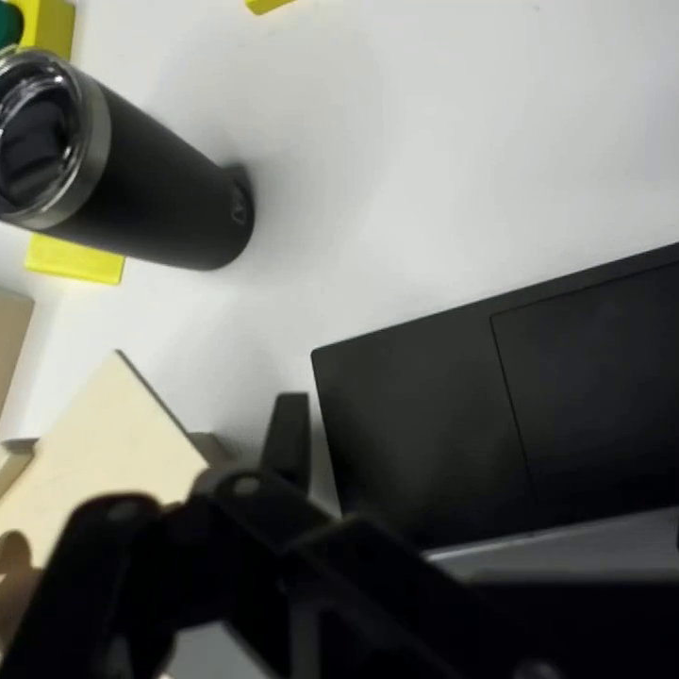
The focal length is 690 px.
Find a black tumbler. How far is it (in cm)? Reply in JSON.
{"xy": [71, 168], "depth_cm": 26.8}
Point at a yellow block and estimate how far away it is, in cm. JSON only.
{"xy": [58, 257], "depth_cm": 42.5}
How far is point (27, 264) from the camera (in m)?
0.43
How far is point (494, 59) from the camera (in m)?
0.35
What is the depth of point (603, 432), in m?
0.30
